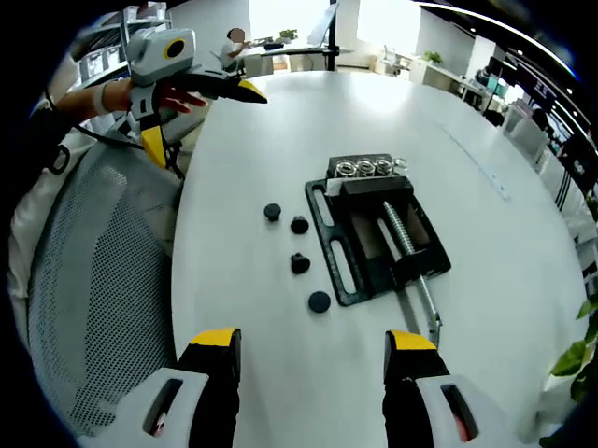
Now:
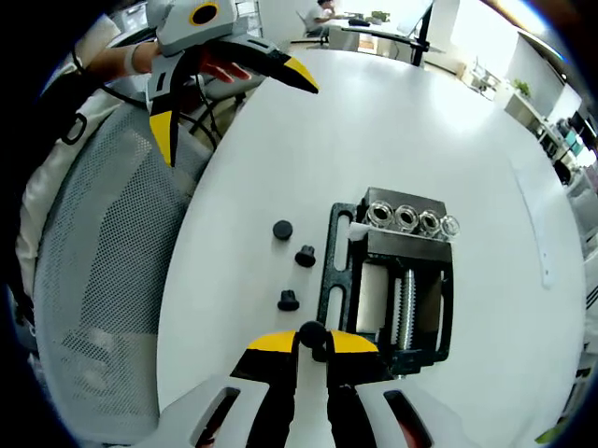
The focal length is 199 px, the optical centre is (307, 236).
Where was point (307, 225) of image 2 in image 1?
[290, 203]
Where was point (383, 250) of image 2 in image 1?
[359, 191]
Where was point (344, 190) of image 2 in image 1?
[309, 172]
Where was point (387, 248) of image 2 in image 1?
[361, 189]
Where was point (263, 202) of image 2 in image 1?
[246, 197]
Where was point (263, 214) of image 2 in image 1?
[249, 205]
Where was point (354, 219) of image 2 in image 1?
[326, 188]
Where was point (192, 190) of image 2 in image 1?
[171, 214]
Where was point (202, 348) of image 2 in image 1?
hidden
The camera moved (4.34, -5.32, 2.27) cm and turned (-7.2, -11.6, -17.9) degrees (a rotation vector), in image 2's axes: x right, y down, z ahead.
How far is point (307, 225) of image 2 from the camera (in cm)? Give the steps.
Same point in image 1: (290, 203)
Lens distortion: small
Without the rotation = (290, 203) rotated by (7.2, 11.6, 17.9) degrees = (345, 179)
Shift in y = 179 − 225 = -46 px
Pixels from centre = 179 − 236 = -57 px
Depth = (focal length × move down − pixels from centre × move ahead) ÷ shift = (199 × (-5.32) − (-57) × 2.27) ÷ (-46) = (-1058.68 − (-129.39)) ÷ (-46) = -929.29 ÷ (-46) = 20.2 cm
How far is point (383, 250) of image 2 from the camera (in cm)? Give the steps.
Same point in image 1: (359, 191)
Lens distortion: small
Without the rotation = (359, 191) rotated by (7.2, 11.6, 17.9) degrees = (425, 186)
Shift in y = 186 − 250 = -64 px
Pixels from centre = 186 − 236 = -50 px
Depth = (focal length × move down − pixels from centre × move ahead) ÷ shift = (199 × (-5.32) − (-50) × 2.27) ÷ (-64) = (-1058.68 − (-113.5)) ÷ (-64) = -945.18 ÷ (-64) = 14.8 cm
